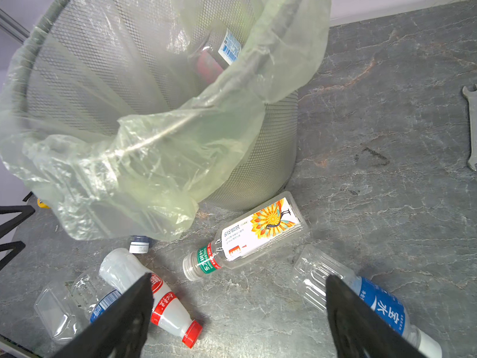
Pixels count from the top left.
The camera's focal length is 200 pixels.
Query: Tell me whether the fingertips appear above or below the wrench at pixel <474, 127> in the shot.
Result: The fingertips appear below the wrench at pixel <474, 127> in the shot.
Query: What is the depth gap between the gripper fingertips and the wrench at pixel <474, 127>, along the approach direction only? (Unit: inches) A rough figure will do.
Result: Roughly 9 in ahead of the tips.
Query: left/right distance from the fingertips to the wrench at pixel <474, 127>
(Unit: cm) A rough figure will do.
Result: My estimate is 36 cm right.
